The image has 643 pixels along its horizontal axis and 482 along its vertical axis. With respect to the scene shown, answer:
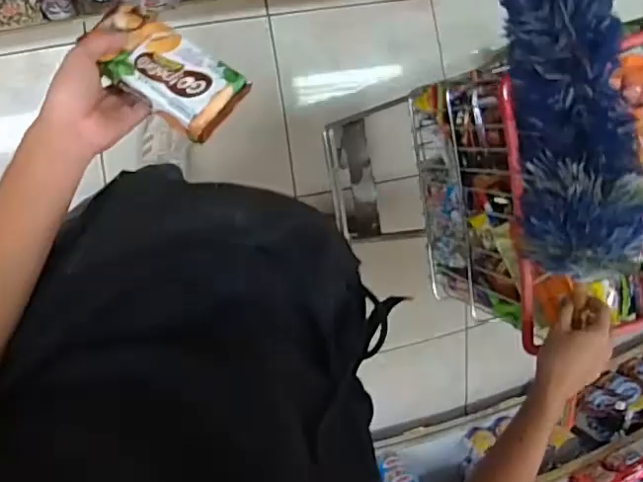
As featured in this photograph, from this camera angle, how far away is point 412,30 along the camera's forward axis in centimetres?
133.1

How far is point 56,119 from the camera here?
0.41 m

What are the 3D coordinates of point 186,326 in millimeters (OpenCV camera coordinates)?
(-75, 51, 347)

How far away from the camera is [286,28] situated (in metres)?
1.25

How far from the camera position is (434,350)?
1.43 metres

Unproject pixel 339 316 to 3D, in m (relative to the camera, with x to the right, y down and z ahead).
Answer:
(0.016, 0.058, 0.469)

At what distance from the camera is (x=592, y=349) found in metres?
0.57

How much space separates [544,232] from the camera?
0.59m

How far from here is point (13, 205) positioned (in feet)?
1.20

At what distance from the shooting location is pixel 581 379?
566 millimetres

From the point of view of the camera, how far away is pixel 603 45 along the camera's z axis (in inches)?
21.33

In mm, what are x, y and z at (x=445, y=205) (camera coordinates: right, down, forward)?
(171, -42, 826)
